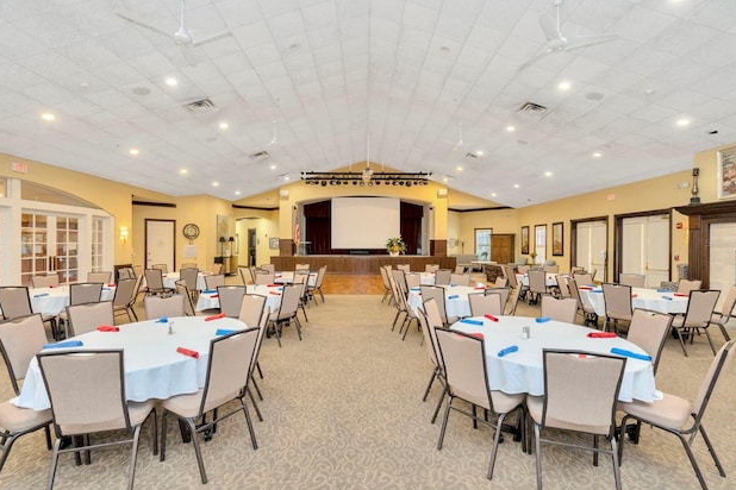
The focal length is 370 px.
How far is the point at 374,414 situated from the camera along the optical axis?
3.29 m

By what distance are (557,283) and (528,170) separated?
17.9ft

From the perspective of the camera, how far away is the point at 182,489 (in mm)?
2321

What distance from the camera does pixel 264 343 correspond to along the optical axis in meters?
5.50

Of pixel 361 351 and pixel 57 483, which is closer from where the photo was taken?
pixel 57 483

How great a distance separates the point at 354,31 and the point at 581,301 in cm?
577

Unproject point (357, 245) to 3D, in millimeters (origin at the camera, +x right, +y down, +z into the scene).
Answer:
(-489, 26, 17983)

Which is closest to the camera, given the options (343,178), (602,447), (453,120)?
(602,447)

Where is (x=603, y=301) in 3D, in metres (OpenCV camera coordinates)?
(3.63, 0.87, 5.80)

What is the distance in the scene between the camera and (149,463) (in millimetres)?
2565

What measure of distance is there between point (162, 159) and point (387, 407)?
9213 mm

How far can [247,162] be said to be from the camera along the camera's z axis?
38.0 feet

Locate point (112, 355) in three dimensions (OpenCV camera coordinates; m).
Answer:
(-1.46, 0.63, 2.14)

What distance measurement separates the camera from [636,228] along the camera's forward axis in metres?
10.4

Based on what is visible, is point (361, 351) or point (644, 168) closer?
point (361, 351)

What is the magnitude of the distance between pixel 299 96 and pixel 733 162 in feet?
27.6

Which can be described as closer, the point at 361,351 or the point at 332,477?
the point at 332,477

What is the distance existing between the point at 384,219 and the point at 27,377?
15.9m

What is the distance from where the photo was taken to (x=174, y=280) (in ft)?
27.9

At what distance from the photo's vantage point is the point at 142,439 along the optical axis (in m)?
2.83

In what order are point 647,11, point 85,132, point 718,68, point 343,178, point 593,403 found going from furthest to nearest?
point 343,178, point 85,132, point 718,68, point 647,11, point 593,403

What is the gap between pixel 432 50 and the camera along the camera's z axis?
6092 mm

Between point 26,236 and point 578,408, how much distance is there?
36.3ft
